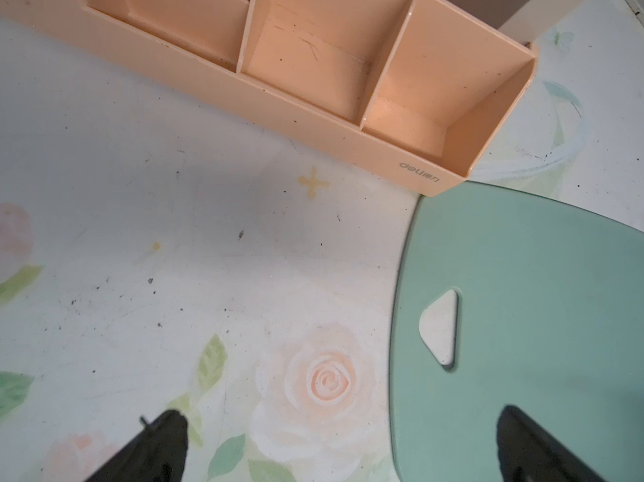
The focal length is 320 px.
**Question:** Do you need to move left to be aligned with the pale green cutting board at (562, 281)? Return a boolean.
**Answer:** False

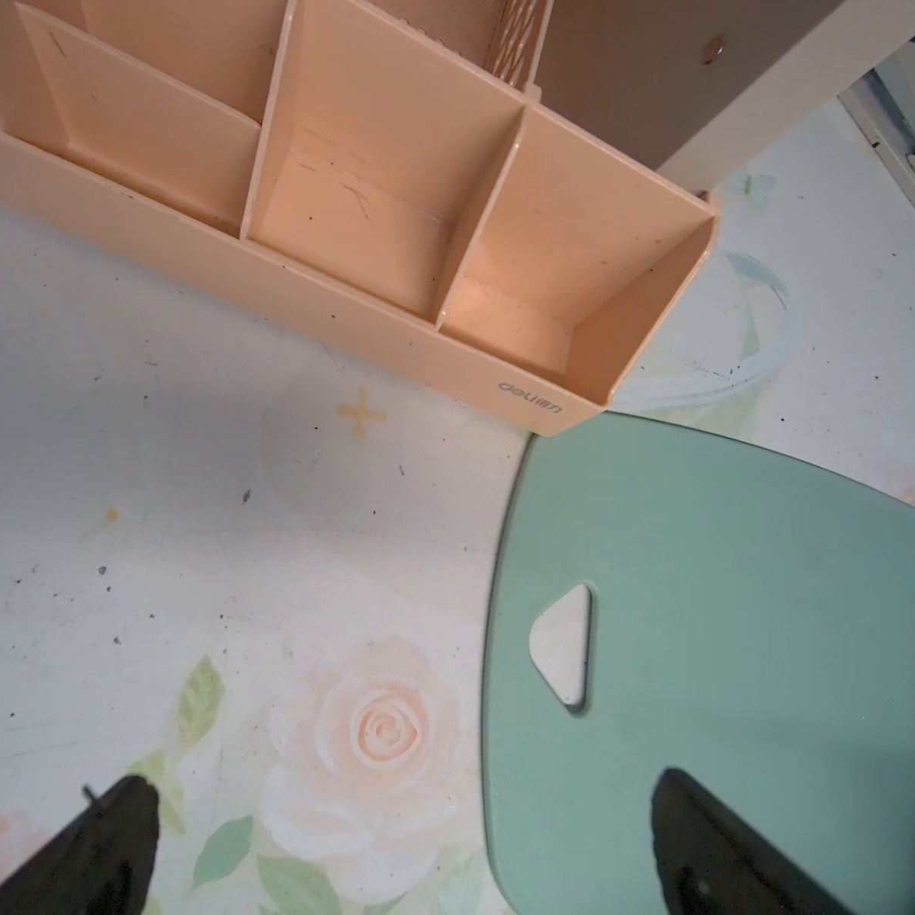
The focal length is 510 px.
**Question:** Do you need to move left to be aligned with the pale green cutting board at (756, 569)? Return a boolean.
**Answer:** False

